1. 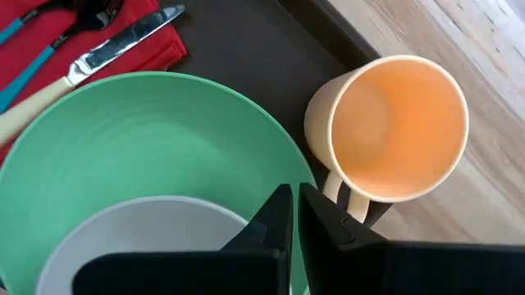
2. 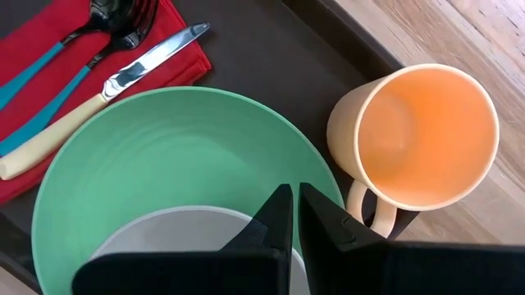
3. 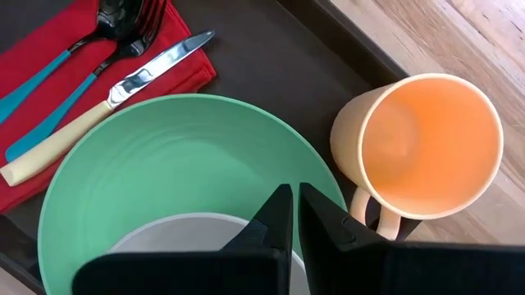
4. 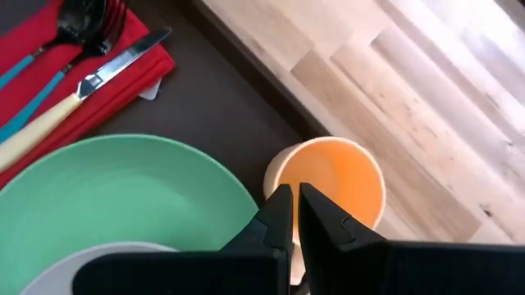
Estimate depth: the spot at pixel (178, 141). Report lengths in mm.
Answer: roughly 273mm
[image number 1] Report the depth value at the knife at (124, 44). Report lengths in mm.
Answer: roughly 214mm
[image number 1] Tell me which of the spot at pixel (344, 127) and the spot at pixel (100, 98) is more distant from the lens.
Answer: the spot at pixel (344, 127)
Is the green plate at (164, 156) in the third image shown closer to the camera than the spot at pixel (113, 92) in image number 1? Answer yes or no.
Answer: no
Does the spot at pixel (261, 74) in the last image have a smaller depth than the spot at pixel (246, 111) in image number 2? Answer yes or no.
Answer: no
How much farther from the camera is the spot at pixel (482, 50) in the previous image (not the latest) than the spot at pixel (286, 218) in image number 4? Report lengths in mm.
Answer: 167mm
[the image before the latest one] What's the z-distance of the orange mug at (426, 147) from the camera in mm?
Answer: roughly 227mm
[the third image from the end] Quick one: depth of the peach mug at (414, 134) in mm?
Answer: roughly 235mm
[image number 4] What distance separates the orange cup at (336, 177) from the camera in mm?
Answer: roughly 272mm
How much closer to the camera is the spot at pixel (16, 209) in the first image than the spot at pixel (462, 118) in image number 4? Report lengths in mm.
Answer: 102mm
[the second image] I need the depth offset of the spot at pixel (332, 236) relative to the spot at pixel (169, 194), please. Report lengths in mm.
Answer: roughly -183mm
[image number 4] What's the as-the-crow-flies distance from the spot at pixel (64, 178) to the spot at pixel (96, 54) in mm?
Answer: roughly 122mm
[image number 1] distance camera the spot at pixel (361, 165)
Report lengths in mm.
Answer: roughly 241mm
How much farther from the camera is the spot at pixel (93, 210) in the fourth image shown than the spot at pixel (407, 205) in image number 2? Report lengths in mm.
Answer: 89mm
